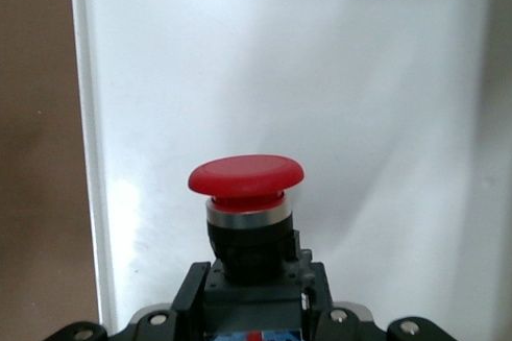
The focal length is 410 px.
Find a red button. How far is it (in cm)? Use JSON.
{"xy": [243, 184], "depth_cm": 13.2}
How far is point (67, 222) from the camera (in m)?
0.354
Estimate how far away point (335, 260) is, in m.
0.203
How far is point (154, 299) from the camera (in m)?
0.203
